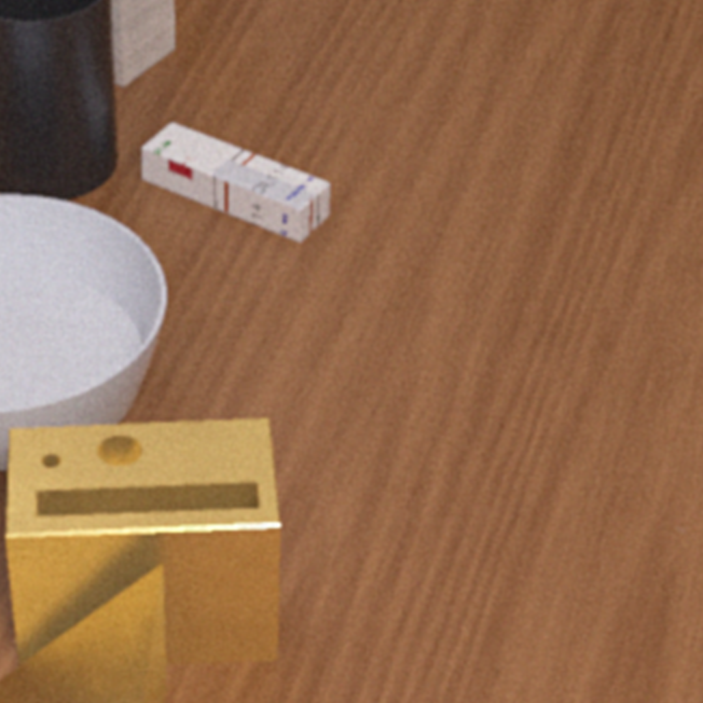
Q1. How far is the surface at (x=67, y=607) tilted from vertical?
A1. 0 deg.

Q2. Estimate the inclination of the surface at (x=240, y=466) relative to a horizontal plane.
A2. 0 deg.

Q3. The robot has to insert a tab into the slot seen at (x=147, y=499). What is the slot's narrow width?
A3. 0.012 m.

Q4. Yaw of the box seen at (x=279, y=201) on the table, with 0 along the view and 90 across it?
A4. 60 deg.

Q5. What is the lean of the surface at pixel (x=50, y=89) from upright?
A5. 0 deg.

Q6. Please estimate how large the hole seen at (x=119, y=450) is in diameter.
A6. 0.015 m.

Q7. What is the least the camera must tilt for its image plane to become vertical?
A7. 40 deg.

